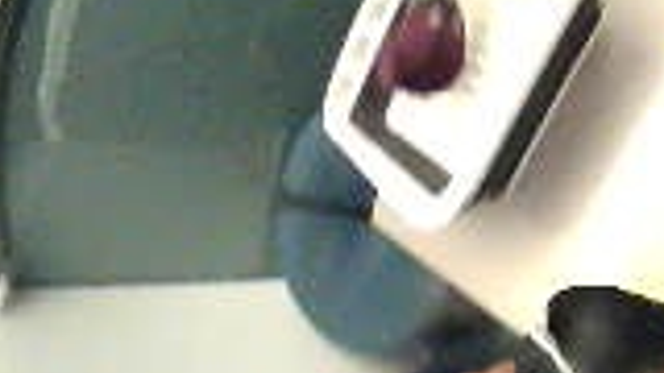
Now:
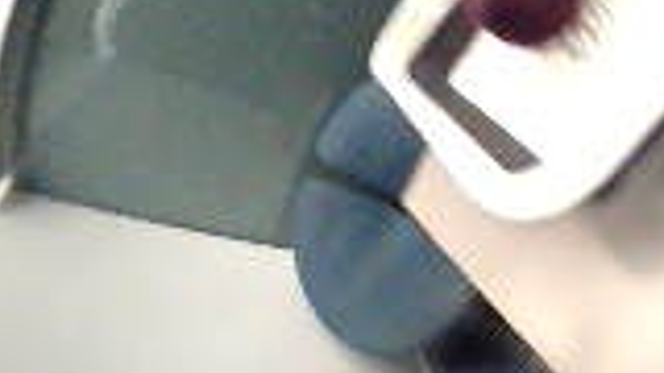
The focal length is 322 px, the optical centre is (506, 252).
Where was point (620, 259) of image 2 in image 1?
[506, 243]
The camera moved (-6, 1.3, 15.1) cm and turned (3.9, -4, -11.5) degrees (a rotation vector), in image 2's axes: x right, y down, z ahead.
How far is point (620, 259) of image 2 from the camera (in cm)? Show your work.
Match in image 1: (506, 243)
Lens distortion: small
Corrected for the turn = (506, 243) rotated by (-3.9, 4, 11.5) degrees = (528, 267)
Shift in x = 528 − 620 = -92 px
Pixels from centre = 528 − 506 = 22 px
Depth = (focal length × move right − pixels from centre × move ahead) / shift = (322 × (-6) − 22 × 15.1) / (-92) = (-1932 − 332.2) / (-92) = -2264.2 / (-92) = 24.6 cm
